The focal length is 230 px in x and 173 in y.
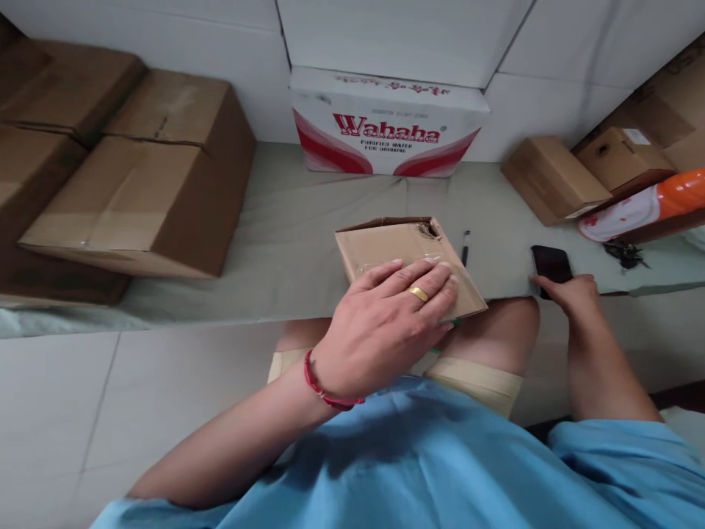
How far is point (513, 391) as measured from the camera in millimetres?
392

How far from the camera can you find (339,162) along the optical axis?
1.677ft

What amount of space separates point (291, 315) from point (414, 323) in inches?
11.49

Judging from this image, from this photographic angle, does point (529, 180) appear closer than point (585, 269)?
No

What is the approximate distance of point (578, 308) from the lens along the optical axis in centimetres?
30.8

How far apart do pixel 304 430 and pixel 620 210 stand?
71.2 centimetres

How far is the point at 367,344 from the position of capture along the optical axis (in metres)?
0.167

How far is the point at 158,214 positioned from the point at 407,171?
455mm

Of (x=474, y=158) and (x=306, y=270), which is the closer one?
(x=306, y=270)

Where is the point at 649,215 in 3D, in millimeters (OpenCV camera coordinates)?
(577, -128, 354)

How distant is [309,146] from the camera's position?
474 mm

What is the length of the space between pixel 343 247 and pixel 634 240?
28.51 inches

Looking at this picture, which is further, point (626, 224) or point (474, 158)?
point (474, 158)

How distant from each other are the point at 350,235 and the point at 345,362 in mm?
147

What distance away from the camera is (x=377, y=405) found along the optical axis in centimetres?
31.4

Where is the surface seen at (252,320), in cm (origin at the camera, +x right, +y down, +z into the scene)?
(-15.6, 12.0, 41.0)

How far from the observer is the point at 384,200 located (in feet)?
1.668

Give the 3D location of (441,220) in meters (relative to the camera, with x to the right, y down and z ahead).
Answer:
(0.197, -0.130, 0.489)

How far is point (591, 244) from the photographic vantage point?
46.2 centimetres

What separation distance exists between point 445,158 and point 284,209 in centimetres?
37.1

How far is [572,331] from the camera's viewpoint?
31.3 cm
